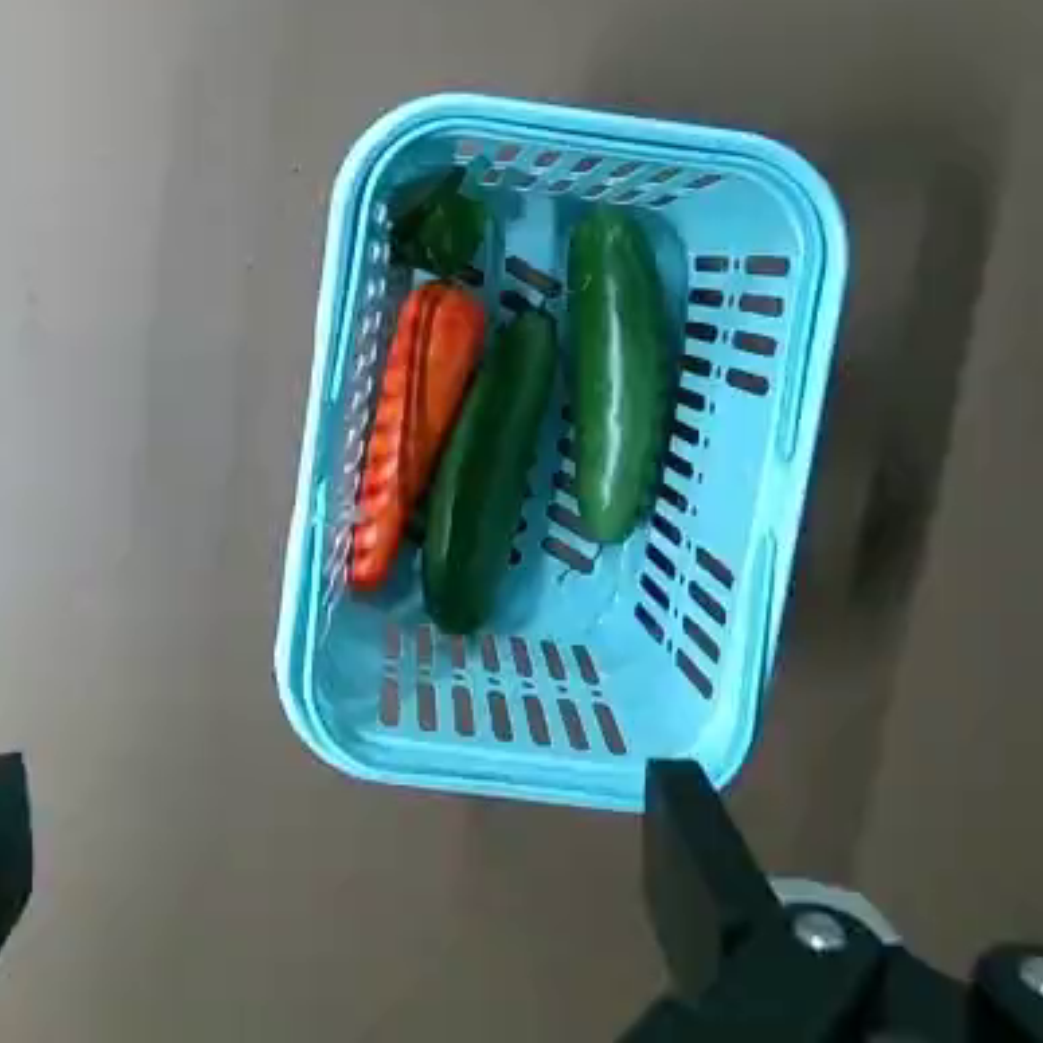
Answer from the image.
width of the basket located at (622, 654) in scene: 20.0 centimetres
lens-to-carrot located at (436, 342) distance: 50.8 centimetres
